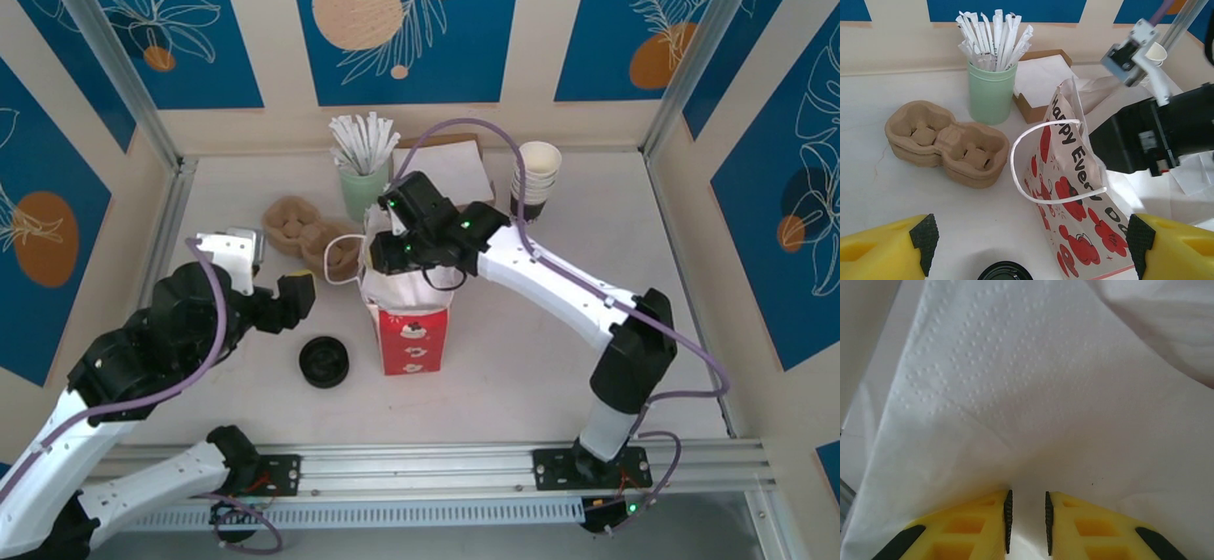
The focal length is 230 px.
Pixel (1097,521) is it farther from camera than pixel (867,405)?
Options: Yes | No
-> No
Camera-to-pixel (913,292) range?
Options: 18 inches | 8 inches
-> 18 inches
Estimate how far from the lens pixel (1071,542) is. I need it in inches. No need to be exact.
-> 2 inches
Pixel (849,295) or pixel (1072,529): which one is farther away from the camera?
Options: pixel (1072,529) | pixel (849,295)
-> pixel (849,295)
